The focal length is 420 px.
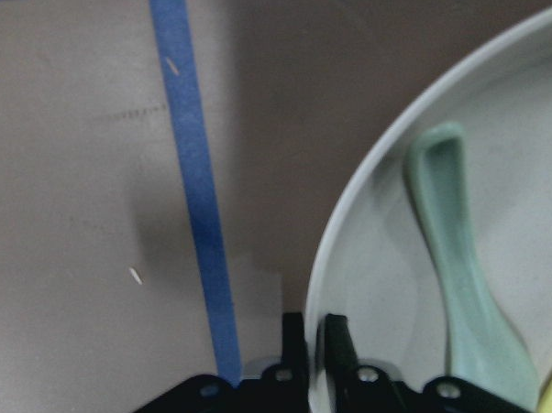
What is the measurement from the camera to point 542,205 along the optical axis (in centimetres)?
16.1

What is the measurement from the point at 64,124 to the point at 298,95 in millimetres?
78

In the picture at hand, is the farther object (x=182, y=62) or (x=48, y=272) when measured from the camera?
(x=48, y=272)

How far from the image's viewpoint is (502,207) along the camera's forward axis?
0.159 m

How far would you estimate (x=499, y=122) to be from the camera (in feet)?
0.490

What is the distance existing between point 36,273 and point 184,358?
0.222ft

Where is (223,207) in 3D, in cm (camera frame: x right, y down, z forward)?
(-2.0, 0.0, 15.8)

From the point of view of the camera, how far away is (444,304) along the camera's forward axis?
17.0 cm

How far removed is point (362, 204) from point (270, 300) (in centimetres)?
5.6

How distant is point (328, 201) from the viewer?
0.160 m

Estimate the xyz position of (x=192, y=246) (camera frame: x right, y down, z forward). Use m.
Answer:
(-0.032, 0.015, 0.162)

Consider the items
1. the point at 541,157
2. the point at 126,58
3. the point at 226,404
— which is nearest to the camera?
the point at 226,404

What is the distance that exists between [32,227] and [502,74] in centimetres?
17.2

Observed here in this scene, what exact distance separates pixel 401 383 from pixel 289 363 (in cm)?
3.2

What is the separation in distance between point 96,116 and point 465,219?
136mm

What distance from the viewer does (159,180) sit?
0.151 m

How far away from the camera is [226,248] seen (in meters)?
0.164

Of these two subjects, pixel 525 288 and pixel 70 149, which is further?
pixel 525 288

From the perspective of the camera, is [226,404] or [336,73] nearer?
[226,404]

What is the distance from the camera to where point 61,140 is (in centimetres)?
14.0

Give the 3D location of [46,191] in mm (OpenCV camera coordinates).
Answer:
(-79, -5, 146)

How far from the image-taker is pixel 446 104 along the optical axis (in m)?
0.145

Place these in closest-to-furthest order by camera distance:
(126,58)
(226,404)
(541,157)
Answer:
(226,404) < (126,58) < (541,157)
